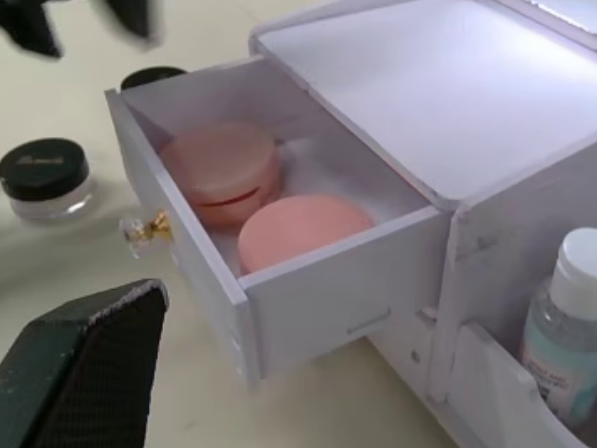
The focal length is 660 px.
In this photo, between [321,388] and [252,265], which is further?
[321,388]

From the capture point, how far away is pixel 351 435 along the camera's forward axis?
0.290 m

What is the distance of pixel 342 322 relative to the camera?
0.765ft

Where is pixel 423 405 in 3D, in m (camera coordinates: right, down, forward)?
(0.057, 0.082, 0.300)

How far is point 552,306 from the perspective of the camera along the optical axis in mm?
219

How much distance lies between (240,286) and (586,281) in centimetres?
10.7

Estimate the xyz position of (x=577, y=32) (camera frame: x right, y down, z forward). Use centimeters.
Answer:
(13.0, -8.9, 30.5)

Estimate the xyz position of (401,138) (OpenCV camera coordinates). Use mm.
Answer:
(39, -32, 252)

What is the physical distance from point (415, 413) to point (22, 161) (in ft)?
0.938

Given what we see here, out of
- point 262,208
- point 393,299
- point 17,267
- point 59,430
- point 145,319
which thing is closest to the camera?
point 59,430

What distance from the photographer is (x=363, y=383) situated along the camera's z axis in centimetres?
31.1

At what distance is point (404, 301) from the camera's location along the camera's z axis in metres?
0.245

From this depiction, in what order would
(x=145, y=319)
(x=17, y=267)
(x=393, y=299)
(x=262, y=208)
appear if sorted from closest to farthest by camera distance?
1. (x=145, y=319)
2. (x=393, y=299)
3. (x=262, y=208)
4. (x=17, y=267)

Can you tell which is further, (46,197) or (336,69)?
(46,197)

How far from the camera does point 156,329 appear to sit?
98mm

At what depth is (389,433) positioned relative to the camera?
290 mm

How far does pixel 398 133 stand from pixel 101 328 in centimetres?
19.3

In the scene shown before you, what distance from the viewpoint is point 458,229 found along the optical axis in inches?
8.66

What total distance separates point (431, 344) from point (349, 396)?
0.058 metres

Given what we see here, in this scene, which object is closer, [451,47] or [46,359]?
[46,359]

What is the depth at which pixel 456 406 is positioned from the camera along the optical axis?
282 mm

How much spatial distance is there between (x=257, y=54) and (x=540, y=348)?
19.3 cm
